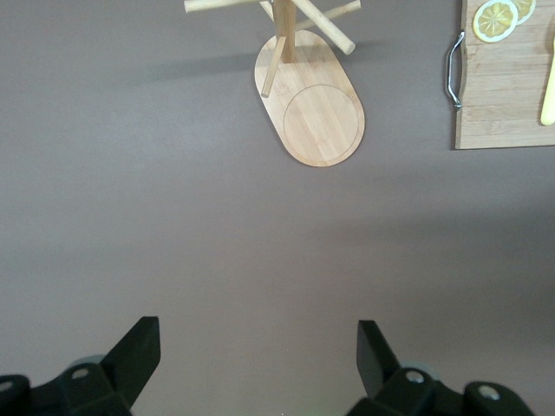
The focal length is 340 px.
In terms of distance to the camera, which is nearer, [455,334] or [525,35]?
[525,35]

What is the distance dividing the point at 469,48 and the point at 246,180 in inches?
15.70

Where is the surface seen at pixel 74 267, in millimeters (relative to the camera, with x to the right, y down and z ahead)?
(-372, 101, 602)

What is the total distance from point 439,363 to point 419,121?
43.9 cm

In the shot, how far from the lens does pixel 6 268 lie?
60.6 cm

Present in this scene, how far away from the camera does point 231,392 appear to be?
2.104ft

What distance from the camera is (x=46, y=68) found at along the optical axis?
0.540 m

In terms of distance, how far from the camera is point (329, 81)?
522 millimetres

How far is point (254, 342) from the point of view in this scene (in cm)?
62.0

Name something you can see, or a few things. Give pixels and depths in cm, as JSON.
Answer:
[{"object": "stand", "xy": [285, 35], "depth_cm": 39.0}]

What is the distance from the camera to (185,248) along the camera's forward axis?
1.935 ft

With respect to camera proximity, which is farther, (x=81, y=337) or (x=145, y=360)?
(x=81, y=337)

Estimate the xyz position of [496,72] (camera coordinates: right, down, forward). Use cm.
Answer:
(33.0, -21.3, 50.8)

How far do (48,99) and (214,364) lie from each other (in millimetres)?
546

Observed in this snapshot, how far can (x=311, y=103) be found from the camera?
53.0 cm

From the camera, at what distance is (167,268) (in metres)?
0.598

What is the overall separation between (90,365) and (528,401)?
0.798 metres

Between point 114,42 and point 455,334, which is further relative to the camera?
point 455,334
